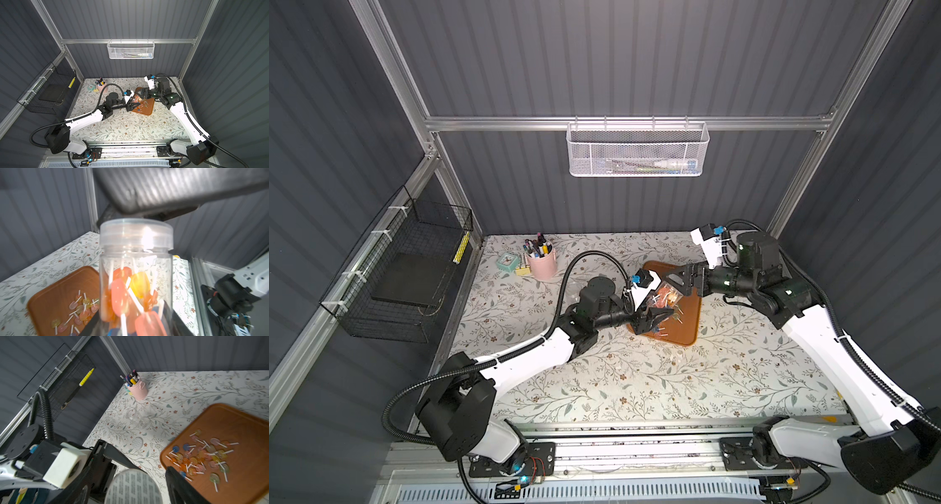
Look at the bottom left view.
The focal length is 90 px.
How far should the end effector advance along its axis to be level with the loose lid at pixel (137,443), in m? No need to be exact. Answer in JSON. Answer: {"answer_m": 0.30}
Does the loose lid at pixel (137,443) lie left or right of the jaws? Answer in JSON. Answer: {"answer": "right"}
